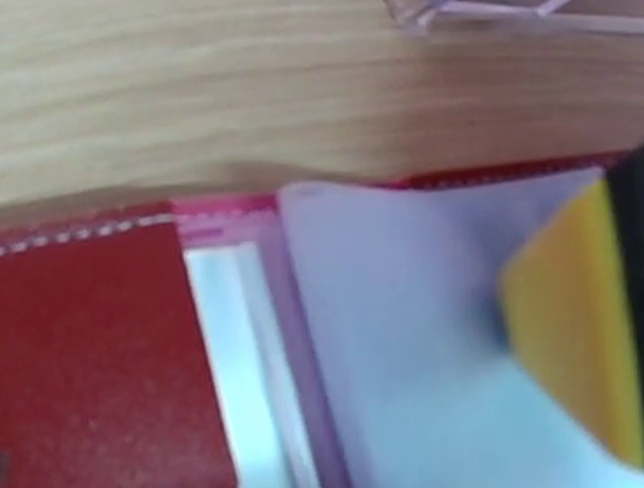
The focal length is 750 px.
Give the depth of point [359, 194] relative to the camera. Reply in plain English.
The photo places point [359, 194] at a depth of 4.6 inches.
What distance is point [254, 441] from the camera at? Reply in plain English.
From the viewpoint of this photo, point [254, 441] is 4.0 inches away.
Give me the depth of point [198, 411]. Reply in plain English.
Looking through the camera, point [198, 411] is about 3.8 inches away.
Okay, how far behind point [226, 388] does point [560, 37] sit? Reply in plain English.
In this image, point [560, 37] is behind point [226, 388] by roughly 2.1 inches.
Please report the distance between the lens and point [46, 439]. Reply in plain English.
Seen from the camera, point [46, 439] lies at a depth of 3.5 inches.
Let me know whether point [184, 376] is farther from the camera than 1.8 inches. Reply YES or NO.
YES.
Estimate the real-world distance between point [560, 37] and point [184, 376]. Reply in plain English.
The estimated distance from point [184, 376] to point [560, 37] is 4.4 inches.
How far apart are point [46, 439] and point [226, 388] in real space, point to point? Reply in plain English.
The 3D distance between point [46, 439] and point [226, 388] comes to 1.0 inches.
